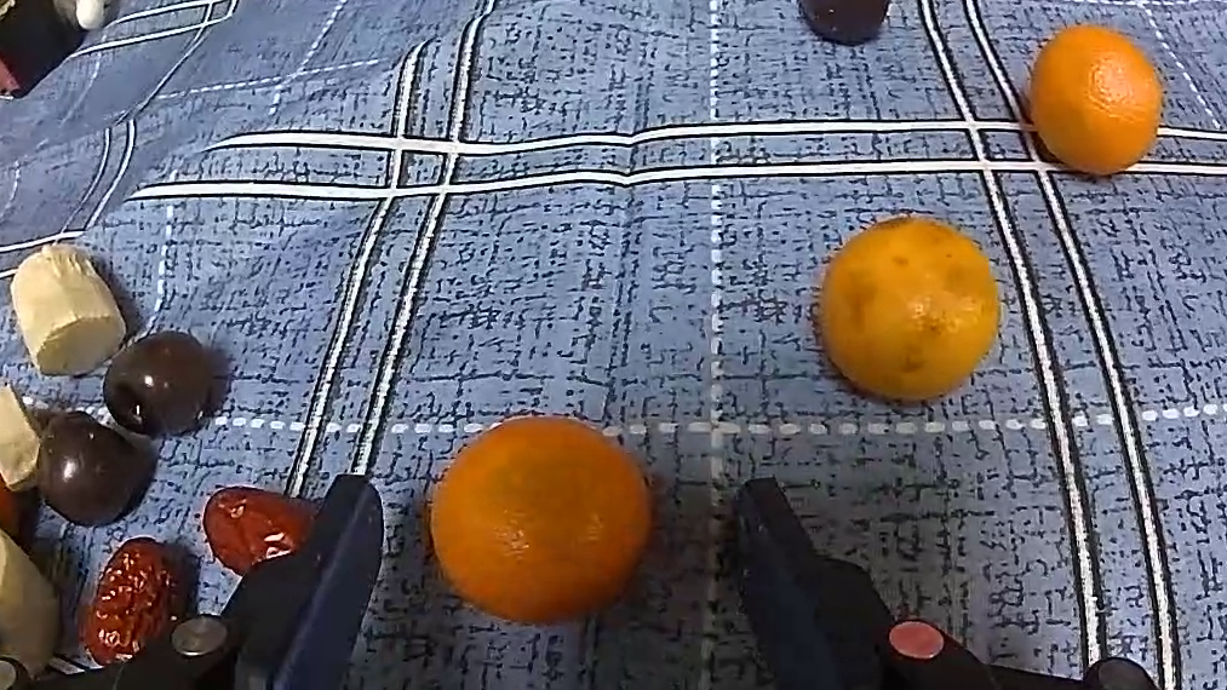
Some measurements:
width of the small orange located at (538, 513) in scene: 0.03 m
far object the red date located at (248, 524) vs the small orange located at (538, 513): the red date
